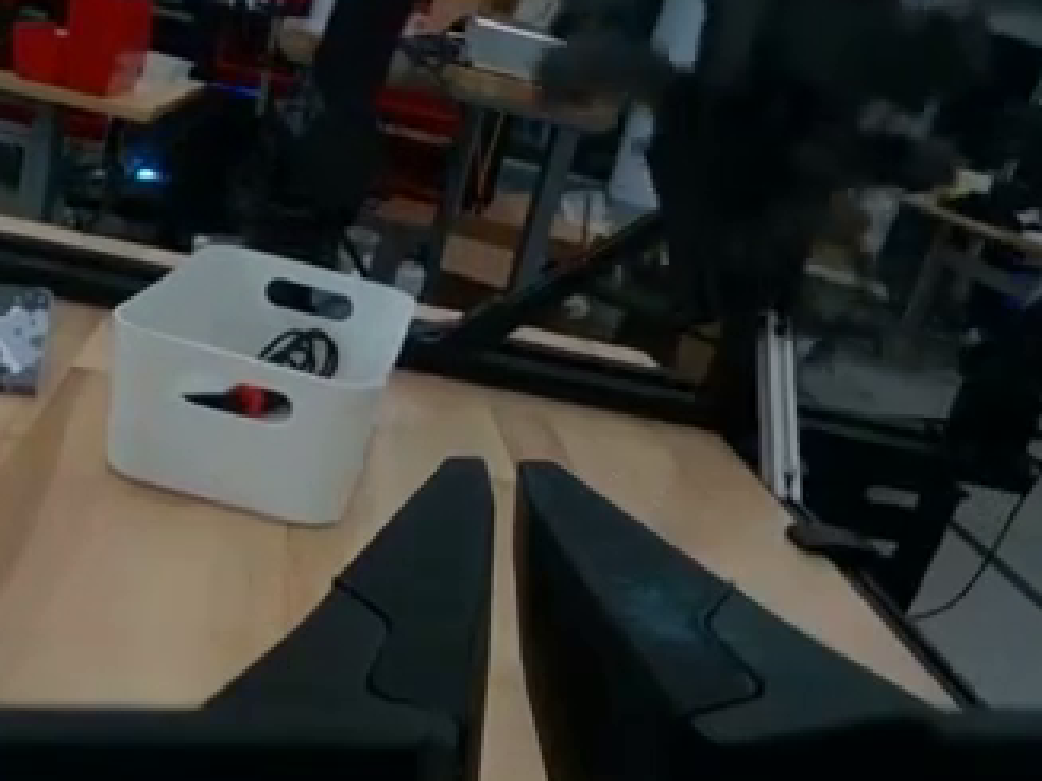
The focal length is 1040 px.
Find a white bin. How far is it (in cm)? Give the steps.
Position in the image: (275, 467)
Opposite edges: (114, 343), (373, 413)
Size in pixels = √((373 - 114)² + (413 - 343)²) = 268 px
True size ≈ 13.1 cm
Distance = focal length × true size / size in pixels = 1040 × 13.1 / 268 = 50.8 cm
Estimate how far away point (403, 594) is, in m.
0.07
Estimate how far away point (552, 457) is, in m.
0.69
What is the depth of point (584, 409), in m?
0.80
